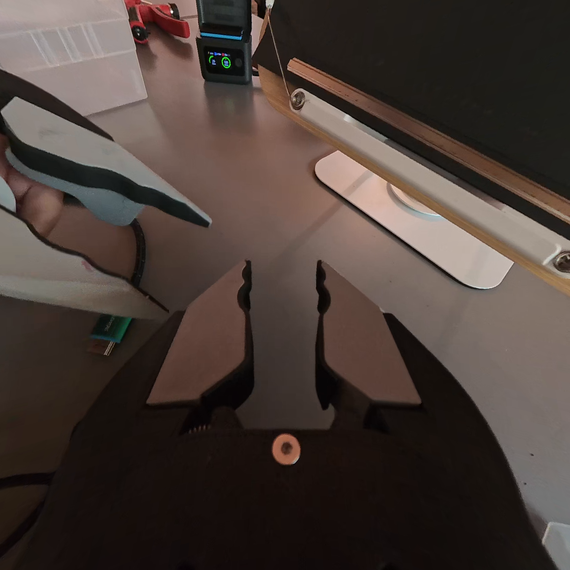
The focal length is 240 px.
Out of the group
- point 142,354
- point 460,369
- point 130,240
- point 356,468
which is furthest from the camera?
point 130,240

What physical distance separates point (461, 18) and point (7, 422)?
0.34 m

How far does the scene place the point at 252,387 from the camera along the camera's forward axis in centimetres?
7.9

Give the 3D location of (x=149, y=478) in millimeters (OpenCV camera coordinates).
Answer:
(-26, 37, 45)

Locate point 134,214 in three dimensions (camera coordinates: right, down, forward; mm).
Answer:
(-102, -48, 161)

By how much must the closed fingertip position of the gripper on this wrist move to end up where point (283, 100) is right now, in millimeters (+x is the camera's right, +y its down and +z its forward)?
(-1, -139, 45)

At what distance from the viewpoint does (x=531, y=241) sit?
124 millimetres

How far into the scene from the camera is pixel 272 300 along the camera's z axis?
19.6cm

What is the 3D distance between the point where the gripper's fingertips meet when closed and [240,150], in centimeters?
21.3

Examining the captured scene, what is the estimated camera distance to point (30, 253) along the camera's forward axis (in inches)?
3.78

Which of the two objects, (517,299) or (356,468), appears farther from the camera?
(517,299)

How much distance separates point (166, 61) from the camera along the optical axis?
39.4 centimetres

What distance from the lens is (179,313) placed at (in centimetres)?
9.2

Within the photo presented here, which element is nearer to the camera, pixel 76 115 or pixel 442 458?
pixel 442 458

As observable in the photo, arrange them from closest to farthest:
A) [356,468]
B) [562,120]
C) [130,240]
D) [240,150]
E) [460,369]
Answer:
[356,468]
[562,120]
[460,369]
[130,240]
[240,150]

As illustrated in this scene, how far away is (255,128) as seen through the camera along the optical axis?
1.047ft

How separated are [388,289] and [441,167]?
0.10 m

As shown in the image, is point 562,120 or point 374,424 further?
point 562,120

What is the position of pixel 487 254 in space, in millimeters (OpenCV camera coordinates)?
(201, -30, 237)

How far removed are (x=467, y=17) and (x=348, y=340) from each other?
0.18 meters

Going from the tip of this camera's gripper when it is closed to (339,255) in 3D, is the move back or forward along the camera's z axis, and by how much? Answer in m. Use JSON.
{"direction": "forward", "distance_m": 0.073}

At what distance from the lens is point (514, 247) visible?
0.13 metres

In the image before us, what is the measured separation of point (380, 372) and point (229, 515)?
0.164ft

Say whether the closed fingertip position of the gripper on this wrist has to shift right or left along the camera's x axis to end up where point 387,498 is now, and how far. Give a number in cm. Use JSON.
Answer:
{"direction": "right", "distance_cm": 1.9}

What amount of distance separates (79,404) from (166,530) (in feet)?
0.52

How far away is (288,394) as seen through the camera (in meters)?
0.16

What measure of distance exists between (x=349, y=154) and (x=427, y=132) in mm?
55
